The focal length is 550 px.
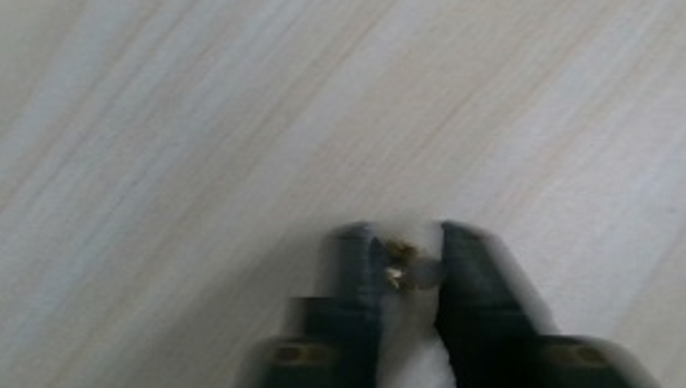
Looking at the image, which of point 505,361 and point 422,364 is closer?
point 505,361

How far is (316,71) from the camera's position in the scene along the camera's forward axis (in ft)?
0.384

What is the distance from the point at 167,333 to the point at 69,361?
1.9cm

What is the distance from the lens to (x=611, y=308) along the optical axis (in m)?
0.117

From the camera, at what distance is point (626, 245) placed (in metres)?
0.120

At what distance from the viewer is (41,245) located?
106mm

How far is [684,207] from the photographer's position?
0.123 meters

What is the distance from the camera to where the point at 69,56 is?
112mm

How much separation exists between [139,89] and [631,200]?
0.356ft

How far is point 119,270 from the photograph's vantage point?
107 millimetres

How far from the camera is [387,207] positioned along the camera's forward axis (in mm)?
115

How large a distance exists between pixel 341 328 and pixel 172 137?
58 millimetres

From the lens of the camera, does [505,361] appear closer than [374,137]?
Yes

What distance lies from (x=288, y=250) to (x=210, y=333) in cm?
2.3

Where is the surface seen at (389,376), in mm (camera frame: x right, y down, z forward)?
(10, 38, 110)

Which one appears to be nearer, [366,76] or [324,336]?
[324,336]

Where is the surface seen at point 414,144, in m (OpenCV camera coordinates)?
(0.015, -0.010, 0.117)

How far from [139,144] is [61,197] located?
1.8cm

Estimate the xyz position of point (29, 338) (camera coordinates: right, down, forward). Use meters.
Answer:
(-0.060, 0.028, 0.104)

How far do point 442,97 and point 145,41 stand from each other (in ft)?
0.205

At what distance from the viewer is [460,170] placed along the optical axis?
118mm

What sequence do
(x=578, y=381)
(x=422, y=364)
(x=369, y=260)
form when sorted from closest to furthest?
(x=578, y=381) < (x=369, y=260) < (x=422, y=364)

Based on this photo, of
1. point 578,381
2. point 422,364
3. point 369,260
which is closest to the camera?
point 578,381
